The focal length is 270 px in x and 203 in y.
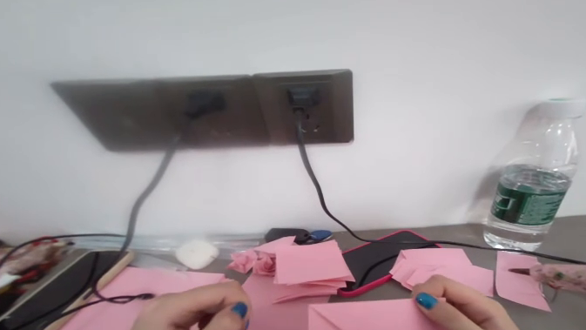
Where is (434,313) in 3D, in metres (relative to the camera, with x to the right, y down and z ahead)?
(0.098, 0.136, 0.155)

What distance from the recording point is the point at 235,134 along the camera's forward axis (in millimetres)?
296

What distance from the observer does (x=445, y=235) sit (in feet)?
1.083

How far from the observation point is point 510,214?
25.5 cm

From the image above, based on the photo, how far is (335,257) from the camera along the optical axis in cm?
29.1

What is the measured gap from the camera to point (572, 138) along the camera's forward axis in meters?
0.216

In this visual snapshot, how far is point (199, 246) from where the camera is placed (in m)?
0.349

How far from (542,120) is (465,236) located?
0.204 m

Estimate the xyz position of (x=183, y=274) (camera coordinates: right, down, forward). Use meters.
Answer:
(-0.131, 0.178, 0.330)

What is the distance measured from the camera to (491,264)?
25.4 centimetres

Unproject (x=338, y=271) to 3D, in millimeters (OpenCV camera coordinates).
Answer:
(48, 150, 264)

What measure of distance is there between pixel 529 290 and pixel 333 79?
0.328m

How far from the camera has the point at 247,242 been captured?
0.382 meters

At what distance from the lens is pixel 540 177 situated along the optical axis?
0.779ft
